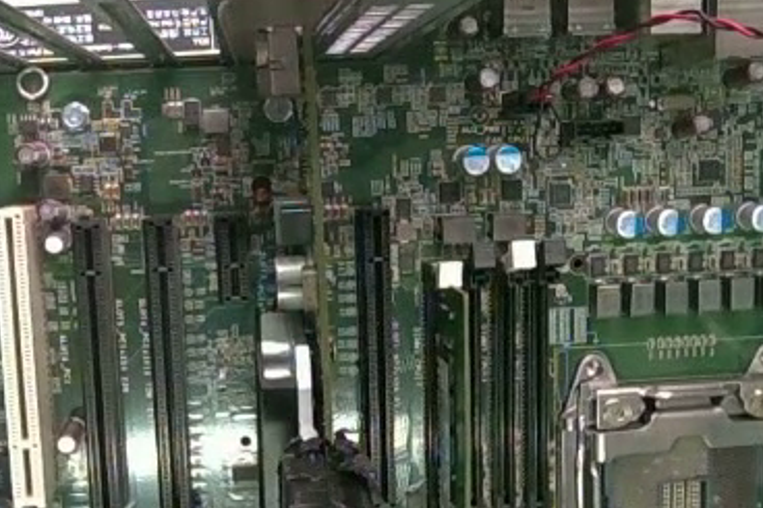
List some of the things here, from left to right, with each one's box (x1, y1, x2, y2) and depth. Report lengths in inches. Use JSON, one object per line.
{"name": "black expansion slot", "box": [214, 216, 251, 303], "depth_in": 9.4}
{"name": "black memory slot", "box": [355, 207, 396, 502], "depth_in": 9.4}

